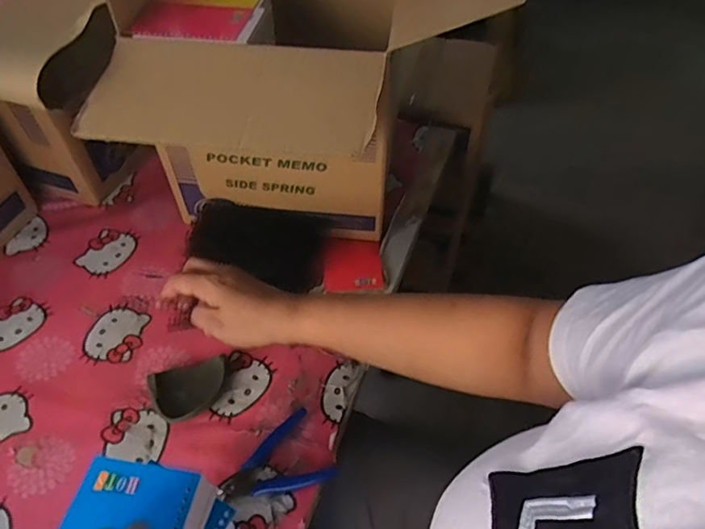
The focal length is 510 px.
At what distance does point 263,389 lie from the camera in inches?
24.10

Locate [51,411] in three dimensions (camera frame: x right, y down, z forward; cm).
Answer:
(-34.7, 17.0, 59.3)

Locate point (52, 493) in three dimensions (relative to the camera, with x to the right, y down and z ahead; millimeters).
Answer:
(-314, 240, 539)

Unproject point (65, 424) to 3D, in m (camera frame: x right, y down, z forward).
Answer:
(-0.325, 0.181, 0.582)

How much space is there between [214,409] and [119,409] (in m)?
0.11

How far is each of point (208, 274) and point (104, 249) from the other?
0.36 meters

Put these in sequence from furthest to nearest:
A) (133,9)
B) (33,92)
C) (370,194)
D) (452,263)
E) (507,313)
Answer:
1. (452,263)
2. (370,194)
3. (133,9)
4. (33,92)
5. (507,313)

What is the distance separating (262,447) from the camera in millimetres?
574

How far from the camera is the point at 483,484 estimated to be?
0.28 meters

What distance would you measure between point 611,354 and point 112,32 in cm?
56.8

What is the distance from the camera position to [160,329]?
65.8 cm

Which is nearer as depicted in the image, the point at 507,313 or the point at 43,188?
the point at 507,313

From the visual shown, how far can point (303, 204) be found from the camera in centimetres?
71.4

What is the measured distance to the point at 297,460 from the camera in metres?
0.56

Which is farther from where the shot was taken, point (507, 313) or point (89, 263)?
point (89, 263)

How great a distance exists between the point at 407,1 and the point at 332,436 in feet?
1.99

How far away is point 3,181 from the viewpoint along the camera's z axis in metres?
0.72

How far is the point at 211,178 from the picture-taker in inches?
27.52

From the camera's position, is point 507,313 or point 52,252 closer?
point 507,313

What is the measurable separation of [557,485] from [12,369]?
0.64m

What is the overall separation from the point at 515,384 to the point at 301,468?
25.8 centimetres

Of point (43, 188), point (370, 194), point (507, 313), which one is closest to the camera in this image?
point (507, 313)

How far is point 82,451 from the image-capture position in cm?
56.4
